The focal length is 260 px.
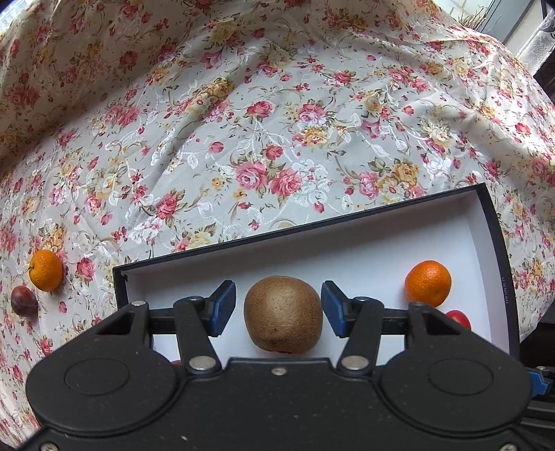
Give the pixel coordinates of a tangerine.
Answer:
[46, 270]

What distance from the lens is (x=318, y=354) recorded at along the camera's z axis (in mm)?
186

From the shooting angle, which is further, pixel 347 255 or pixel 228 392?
pixel 347 255

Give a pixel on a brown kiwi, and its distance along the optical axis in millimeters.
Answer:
(283, 314), 153 millimeters

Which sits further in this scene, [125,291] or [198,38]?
[198,38]

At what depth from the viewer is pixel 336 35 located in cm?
28.2

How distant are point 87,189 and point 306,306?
25.0 centimetres

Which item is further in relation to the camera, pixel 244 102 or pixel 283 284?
pixel 244 102

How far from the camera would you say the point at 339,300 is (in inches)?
4.42

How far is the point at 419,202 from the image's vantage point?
18.5 centimetres

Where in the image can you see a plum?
(23, 300)

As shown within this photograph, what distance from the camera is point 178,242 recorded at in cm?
20.9

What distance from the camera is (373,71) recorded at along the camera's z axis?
273 millimetres

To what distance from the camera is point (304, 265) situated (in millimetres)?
202

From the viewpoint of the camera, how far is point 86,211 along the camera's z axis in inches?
8.43

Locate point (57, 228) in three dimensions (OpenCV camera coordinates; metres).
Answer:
(-0.249, 0.002, 0.209)

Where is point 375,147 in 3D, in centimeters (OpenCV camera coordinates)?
(9.4, -7.8, 23.6)

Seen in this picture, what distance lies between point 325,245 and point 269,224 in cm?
4.9

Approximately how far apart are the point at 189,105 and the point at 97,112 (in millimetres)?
143

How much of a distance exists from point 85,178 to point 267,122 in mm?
210
